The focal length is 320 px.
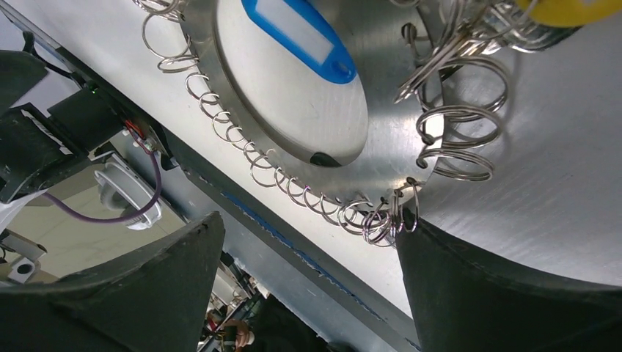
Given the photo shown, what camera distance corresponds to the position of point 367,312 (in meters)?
0.309

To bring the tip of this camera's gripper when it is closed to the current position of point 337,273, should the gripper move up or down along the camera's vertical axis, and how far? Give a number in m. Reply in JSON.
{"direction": "down", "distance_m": 0.074}

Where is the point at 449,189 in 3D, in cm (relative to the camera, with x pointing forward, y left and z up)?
(11.7, -5.3, -0.5)

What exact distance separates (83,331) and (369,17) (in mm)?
97

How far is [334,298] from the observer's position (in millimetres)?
357

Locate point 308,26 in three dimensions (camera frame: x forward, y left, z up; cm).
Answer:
(10.4, 0.0, 4.9)

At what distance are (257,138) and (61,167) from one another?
299 mm

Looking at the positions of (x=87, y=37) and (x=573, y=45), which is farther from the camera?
(x=87, y=37)

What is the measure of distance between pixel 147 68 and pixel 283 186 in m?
0.141

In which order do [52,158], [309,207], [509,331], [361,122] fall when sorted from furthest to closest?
[52,158] > [309,207] > [361,122] > [509,331]

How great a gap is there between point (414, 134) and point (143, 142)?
0.416 metres

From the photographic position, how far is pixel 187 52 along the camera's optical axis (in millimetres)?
172

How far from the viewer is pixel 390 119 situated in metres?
0.106

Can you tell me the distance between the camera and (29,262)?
0.716m

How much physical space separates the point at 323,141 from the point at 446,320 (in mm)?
90

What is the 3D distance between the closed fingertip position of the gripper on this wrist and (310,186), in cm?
3.6

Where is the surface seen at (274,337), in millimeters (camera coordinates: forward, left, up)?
(967, 102, -505)

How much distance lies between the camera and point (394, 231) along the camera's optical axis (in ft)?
0.505

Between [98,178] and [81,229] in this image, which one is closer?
[98,178]

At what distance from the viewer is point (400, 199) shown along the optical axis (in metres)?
0.133

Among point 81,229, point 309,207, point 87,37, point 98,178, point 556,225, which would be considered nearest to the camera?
point 556,225

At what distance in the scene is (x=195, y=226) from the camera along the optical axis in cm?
11.7

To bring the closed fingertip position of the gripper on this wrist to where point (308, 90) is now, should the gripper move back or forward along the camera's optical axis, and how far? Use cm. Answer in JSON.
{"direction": "back", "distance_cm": 1.8}

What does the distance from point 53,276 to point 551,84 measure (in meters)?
1.110

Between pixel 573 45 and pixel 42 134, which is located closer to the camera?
pixel 573 45

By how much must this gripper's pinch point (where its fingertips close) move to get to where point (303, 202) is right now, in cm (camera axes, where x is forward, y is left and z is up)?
(6.2, 0.2, -0.1)

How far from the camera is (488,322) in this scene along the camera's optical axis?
69 millimetres
